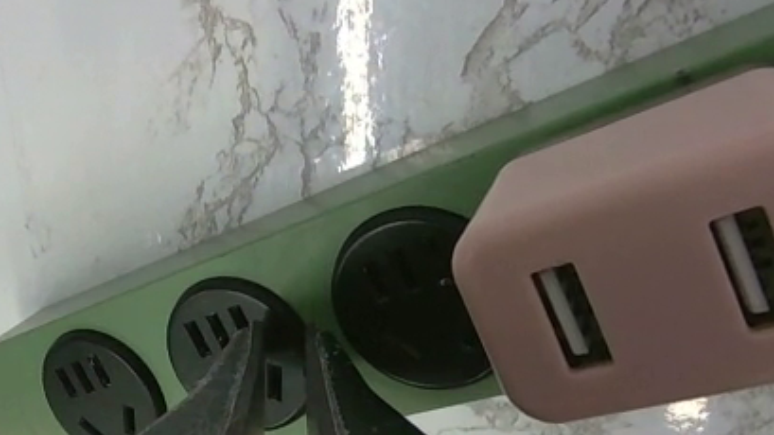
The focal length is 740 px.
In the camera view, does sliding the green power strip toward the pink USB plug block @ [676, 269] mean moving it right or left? right
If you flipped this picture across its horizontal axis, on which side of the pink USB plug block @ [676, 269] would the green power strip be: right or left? left
